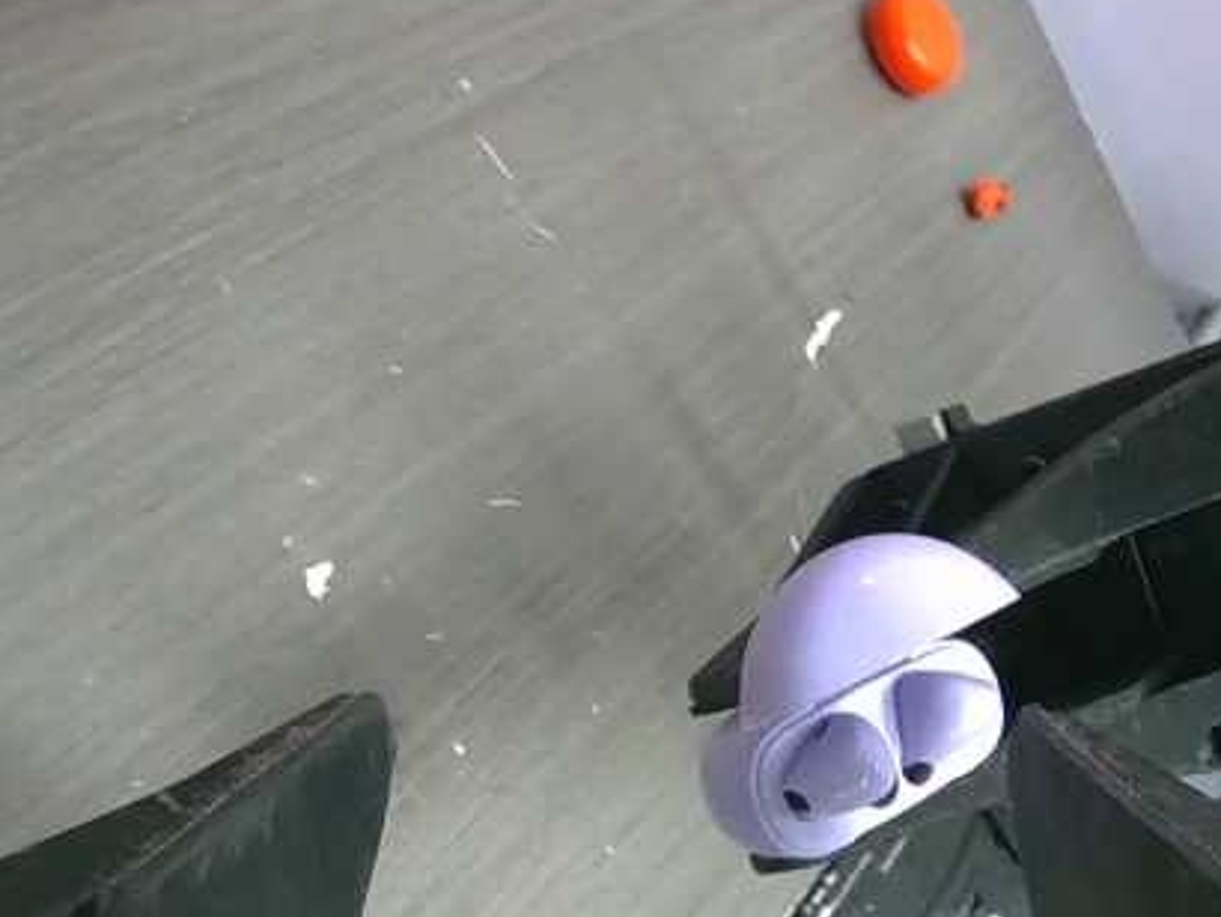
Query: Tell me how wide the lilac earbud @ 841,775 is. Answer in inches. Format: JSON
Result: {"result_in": 0.6}
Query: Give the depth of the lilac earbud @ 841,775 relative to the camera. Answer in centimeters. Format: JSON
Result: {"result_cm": 15.8}
